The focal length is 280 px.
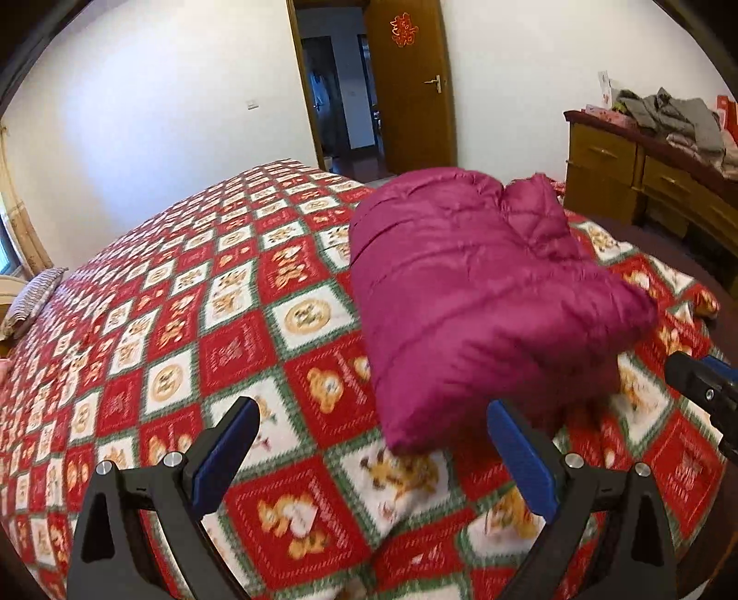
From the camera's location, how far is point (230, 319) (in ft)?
1.082

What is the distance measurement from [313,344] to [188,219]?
84.3cm

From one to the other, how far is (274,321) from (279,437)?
0.476 feet

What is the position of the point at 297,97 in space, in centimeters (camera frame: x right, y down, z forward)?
(-61.6, -182.7, 176.9)

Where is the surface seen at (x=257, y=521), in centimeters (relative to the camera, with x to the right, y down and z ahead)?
(-8.4, 15.0, 15.7)

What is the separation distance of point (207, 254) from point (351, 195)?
0.343m

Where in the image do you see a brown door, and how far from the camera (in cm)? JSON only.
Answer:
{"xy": [411, 88], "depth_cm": 180.9}

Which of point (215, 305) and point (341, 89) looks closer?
point (215, 305)

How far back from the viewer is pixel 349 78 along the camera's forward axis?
116.57 inches

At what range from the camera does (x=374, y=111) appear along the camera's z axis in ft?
11.365

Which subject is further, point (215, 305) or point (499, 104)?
point (499, 104)

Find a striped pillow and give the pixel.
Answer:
[32, 300]

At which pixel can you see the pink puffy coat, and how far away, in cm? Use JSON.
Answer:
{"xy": [480, 296], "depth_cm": 16.4}

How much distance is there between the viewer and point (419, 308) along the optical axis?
17.8 centimetres

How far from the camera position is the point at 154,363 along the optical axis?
0.948ft

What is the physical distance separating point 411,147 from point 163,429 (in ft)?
8.981

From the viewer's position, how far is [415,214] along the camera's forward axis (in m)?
0.257

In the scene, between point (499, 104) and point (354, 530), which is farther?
point (499, 104)

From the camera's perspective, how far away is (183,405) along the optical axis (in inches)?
9.37

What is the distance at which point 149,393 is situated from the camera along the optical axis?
253 millimetres
